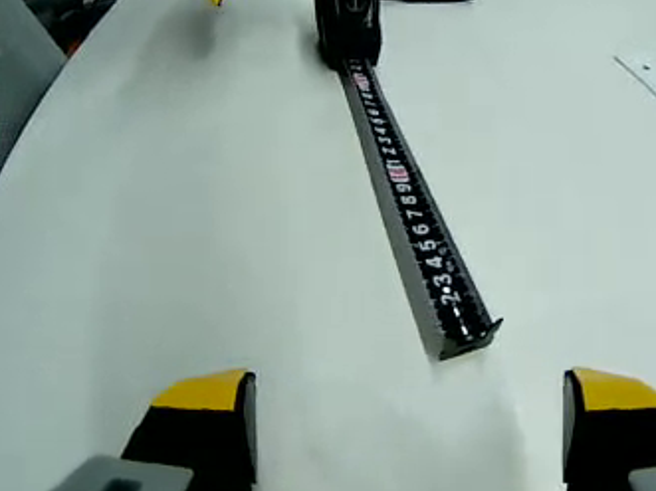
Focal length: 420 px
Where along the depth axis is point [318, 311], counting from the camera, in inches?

Approximately 7.6 inches.

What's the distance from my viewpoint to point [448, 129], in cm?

Approximately 25.9 centimeters.

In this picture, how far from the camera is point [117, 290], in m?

Approximately 0.208 meters.

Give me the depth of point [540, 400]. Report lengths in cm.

Approximately 15.5 centimeters.

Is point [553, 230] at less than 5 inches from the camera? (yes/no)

No.

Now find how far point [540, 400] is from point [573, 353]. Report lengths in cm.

Approximately 2.9 centimeters.

